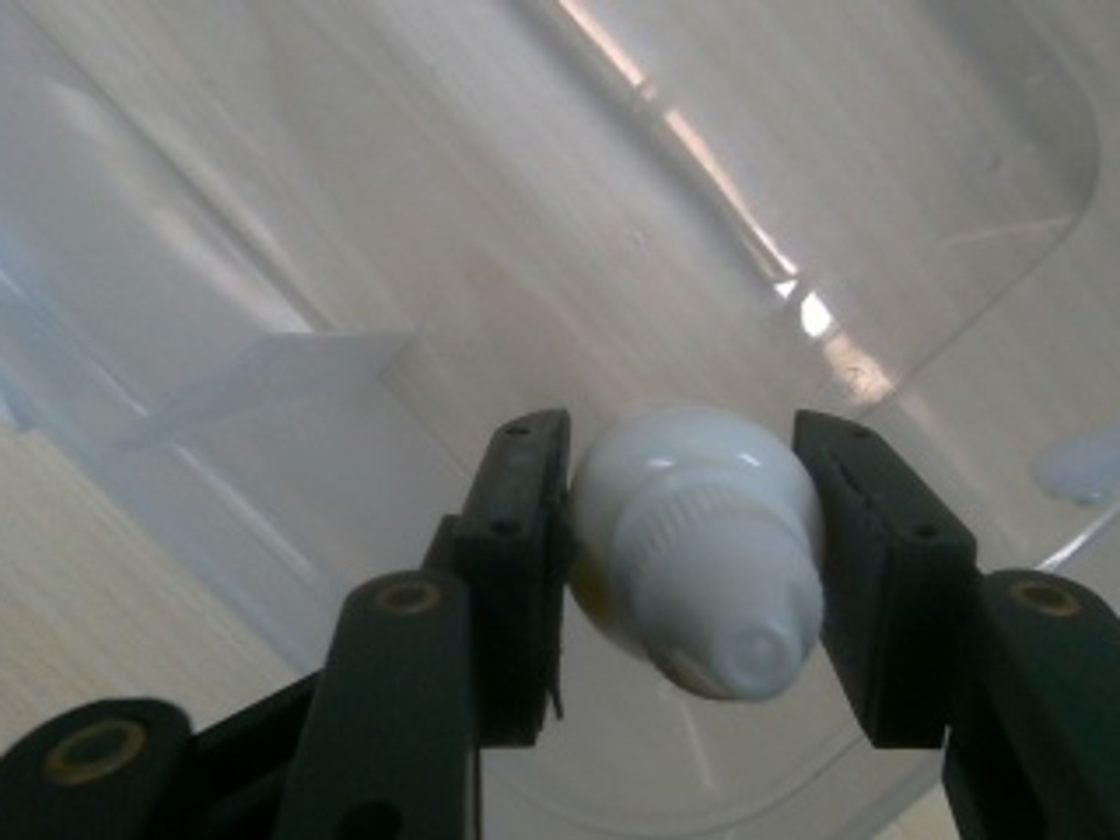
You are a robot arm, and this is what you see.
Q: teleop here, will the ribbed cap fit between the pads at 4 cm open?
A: Yes.
